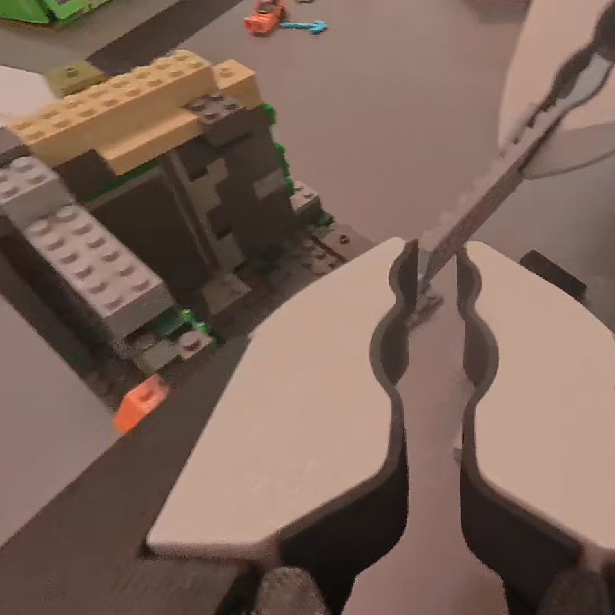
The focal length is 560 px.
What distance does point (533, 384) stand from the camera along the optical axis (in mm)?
80

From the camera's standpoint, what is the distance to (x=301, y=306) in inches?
4.11

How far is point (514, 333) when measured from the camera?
0.296 ft

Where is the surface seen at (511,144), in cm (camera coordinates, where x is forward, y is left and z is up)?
(17.0, -6.7, 5.4)

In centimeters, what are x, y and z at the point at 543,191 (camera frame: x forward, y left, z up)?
(27.6, -12.7, 6.3)

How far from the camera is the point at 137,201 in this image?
22.1 centimetres

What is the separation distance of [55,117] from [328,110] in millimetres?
194

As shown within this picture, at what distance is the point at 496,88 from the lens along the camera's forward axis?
0.343 m

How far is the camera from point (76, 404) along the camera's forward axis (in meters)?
0.247

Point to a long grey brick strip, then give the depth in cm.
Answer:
[485,199], 16.2 cm

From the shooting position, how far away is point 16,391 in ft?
0.843

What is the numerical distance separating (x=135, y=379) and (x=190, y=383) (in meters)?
0.164

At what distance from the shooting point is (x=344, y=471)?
73 mm

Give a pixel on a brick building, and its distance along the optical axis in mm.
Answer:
[116, 192], 214 mm
